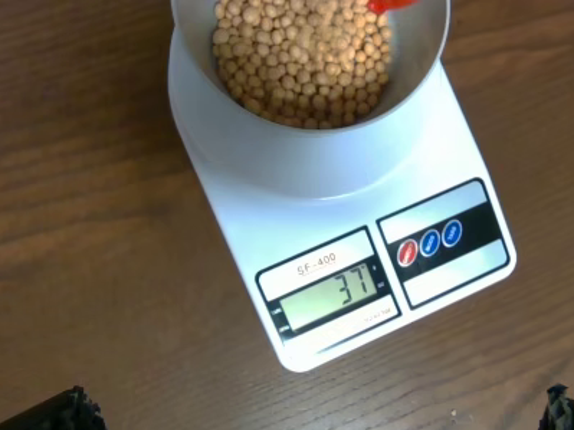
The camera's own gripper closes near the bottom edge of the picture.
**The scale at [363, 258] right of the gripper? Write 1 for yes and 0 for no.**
1

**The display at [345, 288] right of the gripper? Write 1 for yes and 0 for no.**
1

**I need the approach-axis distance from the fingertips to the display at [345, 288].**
155 mm or so.

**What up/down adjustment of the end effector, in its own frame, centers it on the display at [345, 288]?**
Move 57 mm down.

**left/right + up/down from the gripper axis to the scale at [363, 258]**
Go 23 mm right and 42 mm down.

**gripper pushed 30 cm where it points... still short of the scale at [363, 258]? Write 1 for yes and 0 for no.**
0

